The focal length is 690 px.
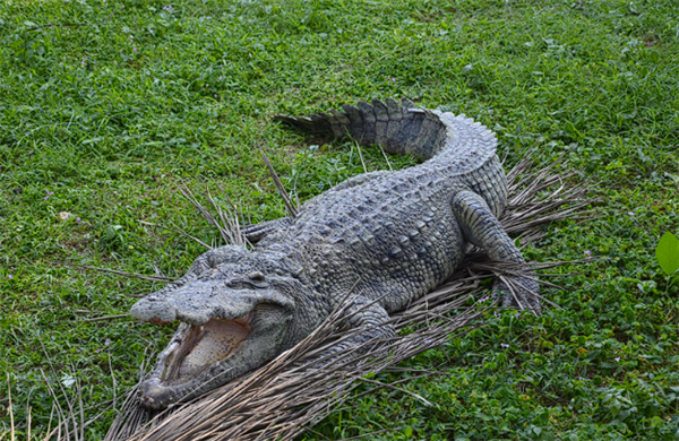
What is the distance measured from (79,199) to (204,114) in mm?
1475

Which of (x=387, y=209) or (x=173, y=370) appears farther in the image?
(x=387, y=209)

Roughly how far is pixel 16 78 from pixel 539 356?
5056 mm

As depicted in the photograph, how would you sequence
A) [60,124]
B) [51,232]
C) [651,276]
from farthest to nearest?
[60,124], [51,232], [651,276]

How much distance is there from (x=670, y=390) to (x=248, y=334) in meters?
1.99

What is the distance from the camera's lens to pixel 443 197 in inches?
168

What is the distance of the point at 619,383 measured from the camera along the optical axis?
3186 mm

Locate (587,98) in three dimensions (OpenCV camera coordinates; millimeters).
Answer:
(2089, -1023, 5766)

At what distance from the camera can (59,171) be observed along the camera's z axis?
521 centimetres

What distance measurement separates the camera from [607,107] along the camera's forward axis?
5613 mm

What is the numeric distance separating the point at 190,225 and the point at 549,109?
10.5ft

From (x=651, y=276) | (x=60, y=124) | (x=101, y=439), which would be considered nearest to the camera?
(x=101, y=439)

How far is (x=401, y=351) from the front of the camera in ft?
11.3

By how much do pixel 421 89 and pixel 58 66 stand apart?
3.34 m

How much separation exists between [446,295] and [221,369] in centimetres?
147

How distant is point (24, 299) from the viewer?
403 centimetres

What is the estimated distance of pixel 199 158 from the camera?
5457mm

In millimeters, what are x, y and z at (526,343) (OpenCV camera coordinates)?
(971, 637, 3555)

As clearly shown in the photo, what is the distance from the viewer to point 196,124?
5.84 meters

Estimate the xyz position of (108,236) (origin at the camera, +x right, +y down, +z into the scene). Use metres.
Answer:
(-1.53, 0.11, 4.54)

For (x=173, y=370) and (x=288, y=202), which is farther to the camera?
(x=288, y=202)

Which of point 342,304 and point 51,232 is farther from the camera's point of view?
point 51,232

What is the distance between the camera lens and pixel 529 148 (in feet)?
17.6
